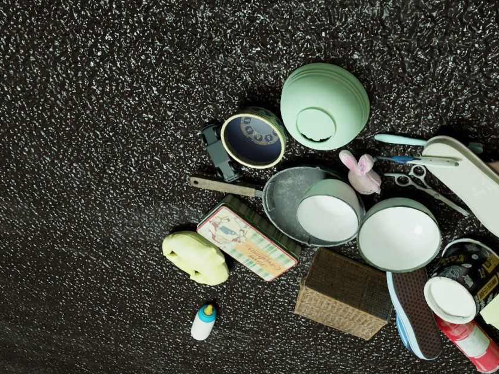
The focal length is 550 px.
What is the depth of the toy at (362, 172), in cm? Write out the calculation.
Edge pixels: (347, 150), (366, 194)
Actual size ≈ 8.6 cm
Apparent size = √((366 − 347)² + (194 − 150)²) = 48 px
Distance = focal length × actual size / apparent size = 550 × 8.6 / 48 = 98.5 cm
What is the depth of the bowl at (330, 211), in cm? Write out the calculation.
Edge pixels: (296, 212), (364, 212)
Actual size ≈ 12.2 cm
Apparent size = 364 − 296 = 68 px
Distance = focal length × actual size / apparent size = 550 × 12.2 / 68 = 98.7 cm
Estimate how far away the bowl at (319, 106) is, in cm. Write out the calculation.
Edge pixels: (280, 106), (370, 106)
Actual size ≈ 14.6 cm
Apparent size = 370 − 280 = 90 px
Distance = focal length × actual size / apparent size = 550 × 14.6 / 90 = 89.2 cm
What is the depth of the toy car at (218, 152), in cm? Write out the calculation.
Edge pixels: (206, 125), (234, 181)
Actual size ≈ 11.4 cm
Apparent size = √((234 − 206)² + (181 − 125)²) = 63 px
Distance = focal length × actual size / apparent size = 550 × 11.4 / 63 = 99.5 cm
